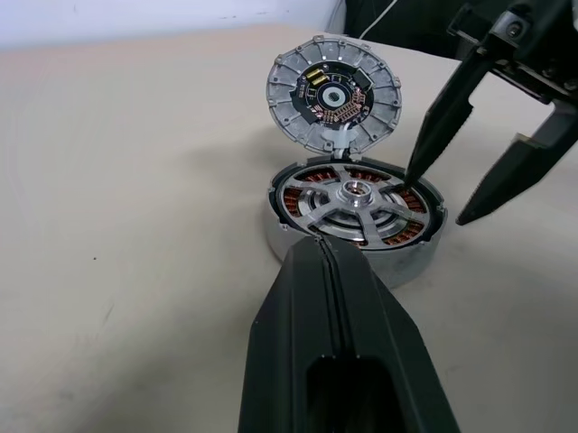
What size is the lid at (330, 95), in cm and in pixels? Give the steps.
Physical size: about 8.1 cm
Opposite edges: (267, 81), (400, 111)
Apparent size = sqrt((400 - 267)^2 + (111 - 81)^2) = 136 px
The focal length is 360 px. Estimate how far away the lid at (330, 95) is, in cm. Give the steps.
Distance = focal length * physical size / apparent size = 360 * 8.1 / 136 = 21.4 cm
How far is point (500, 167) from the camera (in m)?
0.168
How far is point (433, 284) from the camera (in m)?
0.169
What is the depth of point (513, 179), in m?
0.163
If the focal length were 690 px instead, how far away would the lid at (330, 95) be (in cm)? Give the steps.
Distance = focal length * physical size / apparent size = 690 * 8.1 / 136 = 41.1 cm
